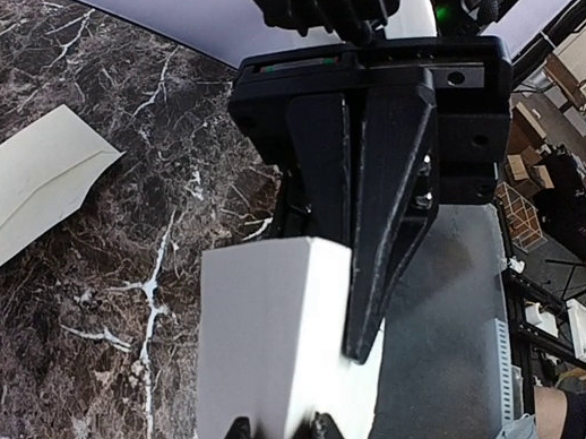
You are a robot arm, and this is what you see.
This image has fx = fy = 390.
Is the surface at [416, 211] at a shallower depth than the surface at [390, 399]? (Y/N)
Y
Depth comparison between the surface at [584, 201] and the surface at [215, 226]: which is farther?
the surface at [584, 201]
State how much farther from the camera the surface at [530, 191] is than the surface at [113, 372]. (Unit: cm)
262.6 centimeters
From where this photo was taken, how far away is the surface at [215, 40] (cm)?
63.3 centimeters
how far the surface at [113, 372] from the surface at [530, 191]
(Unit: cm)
345.9 centimeters
